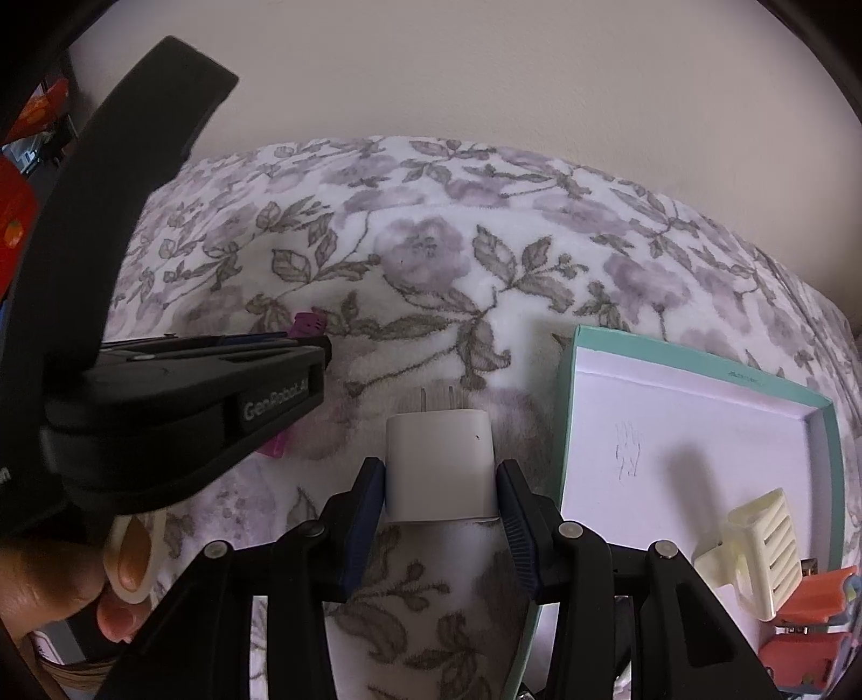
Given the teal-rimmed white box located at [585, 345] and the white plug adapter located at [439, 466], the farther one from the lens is the teal-rimmed white box.
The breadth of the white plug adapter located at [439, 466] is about 3.9 cm.
